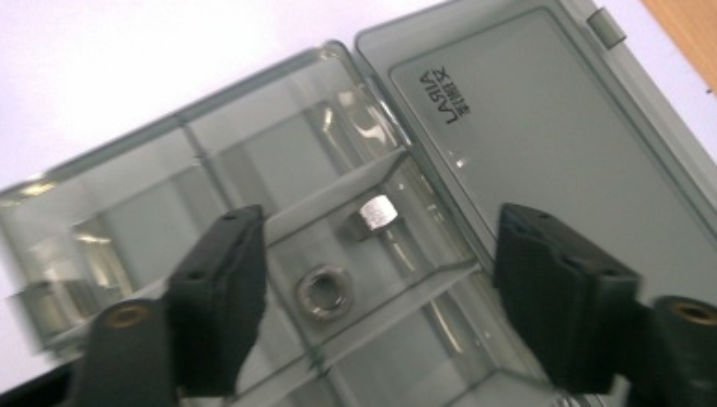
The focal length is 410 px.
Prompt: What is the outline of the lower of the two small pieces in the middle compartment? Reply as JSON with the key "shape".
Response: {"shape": "ring"}

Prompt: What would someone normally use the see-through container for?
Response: It is normally used for storing and sorting small items.

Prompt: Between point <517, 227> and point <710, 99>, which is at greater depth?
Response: Point <710, 99>

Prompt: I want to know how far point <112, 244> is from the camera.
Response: About 16.0 cm

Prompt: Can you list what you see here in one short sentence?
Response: There is an open grey plastic box with compartments, two small metal pieces inside it, and dark gripper fingers in front.

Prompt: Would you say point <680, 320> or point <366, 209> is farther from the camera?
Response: Point <366, 209>

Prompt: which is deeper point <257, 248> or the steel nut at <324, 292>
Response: The steel nut at <324, 292>

